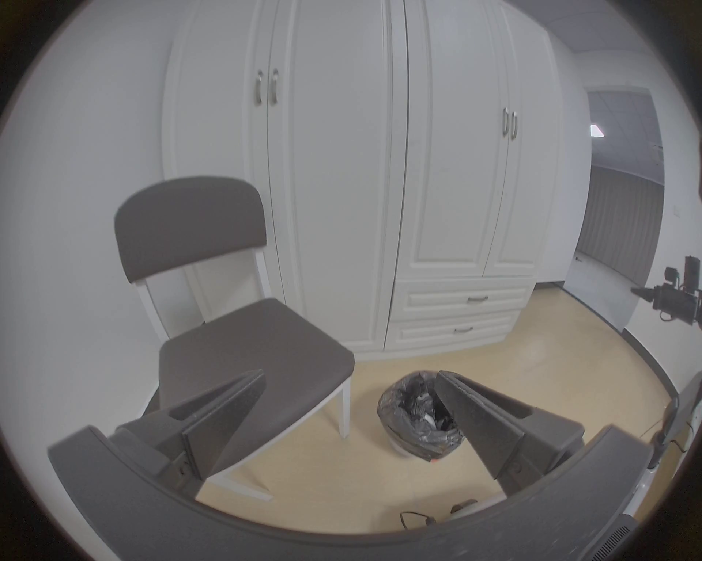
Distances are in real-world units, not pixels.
- range point (323, 428) to point (272, 431): 46.5cm
- camera-to-point (288, 409) distance: 26.4cm
- point (288, 409) ↔ point (184, 353) distance: 29.2cm
